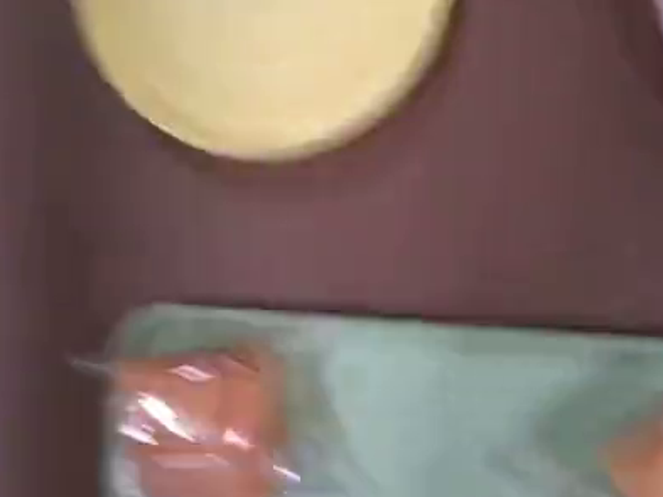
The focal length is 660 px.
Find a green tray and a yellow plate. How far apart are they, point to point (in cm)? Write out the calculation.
Green tray: at (461, 423), depth ≈ 35.0 cm
Yellow plate: at (264, 31), depth ≈ 33.5 cm
Gap across the image ≈ 22.9 cm
Depth gap = 35.0 - 33.5 = 1.5 cm
Distance = √(gap across the image² + depth gap²) = √(22.9² + 1.5²) = 22.9 cm
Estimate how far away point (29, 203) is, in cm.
36.4
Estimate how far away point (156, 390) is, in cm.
32.2
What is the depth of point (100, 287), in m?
0.365
